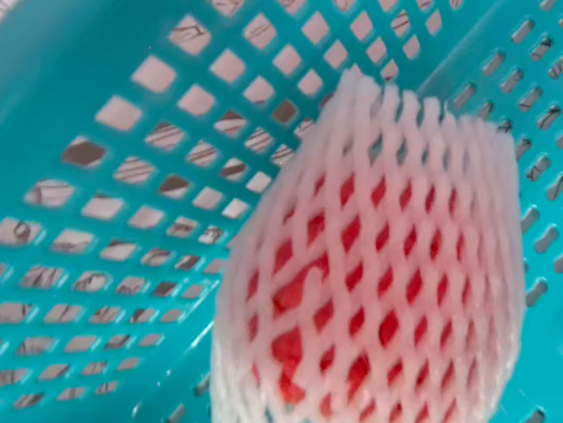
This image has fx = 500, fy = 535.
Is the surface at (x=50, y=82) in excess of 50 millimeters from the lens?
Yep
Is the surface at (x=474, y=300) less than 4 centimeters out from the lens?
Nope
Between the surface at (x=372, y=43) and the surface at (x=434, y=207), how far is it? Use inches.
2.4 inches
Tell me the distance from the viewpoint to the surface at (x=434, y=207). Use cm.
10.7 centimeters
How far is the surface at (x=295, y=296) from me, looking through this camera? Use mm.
114 millimeters
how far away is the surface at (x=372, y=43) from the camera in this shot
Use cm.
14.7 centimeters
